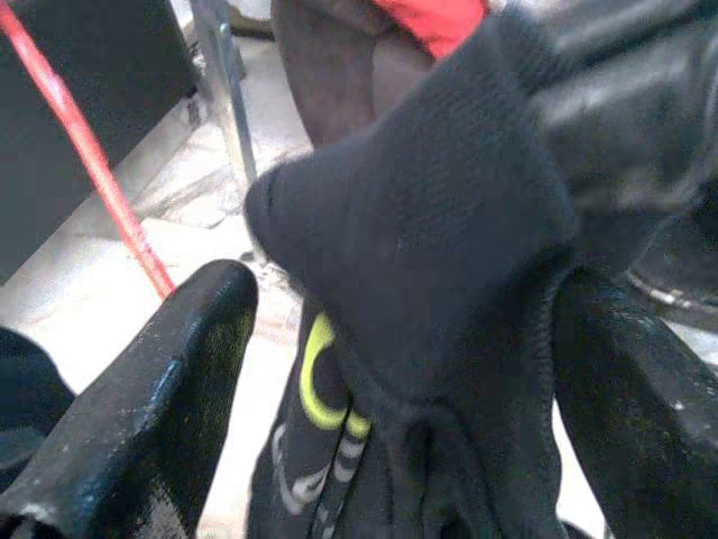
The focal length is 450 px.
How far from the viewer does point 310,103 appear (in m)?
0.886

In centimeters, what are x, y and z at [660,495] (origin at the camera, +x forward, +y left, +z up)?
(6.1, -4.2, -3.1)

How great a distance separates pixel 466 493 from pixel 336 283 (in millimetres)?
59

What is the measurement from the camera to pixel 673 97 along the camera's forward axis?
7.1 cm

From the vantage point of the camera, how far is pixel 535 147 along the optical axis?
6.9cm

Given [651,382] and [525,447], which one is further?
[525,447]

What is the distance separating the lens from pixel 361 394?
0.334ft

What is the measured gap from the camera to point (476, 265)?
0.078 metres

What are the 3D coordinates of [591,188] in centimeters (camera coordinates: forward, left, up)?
(8.0, -4.3, 1.6)

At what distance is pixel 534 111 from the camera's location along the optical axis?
0.227 feet

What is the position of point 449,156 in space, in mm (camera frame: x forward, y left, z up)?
(73, -15, 19)

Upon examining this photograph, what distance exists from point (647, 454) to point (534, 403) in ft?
0.098

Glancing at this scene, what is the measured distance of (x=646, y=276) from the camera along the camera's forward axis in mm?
563

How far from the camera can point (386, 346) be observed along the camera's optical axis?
0.094 meters

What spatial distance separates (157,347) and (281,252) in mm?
40

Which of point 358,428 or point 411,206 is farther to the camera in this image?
point 358,428

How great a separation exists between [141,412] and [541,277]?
2.74 inches

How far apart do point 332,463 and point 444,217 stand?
86 millimetres

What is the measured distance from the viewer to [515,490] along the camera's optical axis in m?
0.102

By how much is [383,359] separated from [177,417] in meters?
0.046
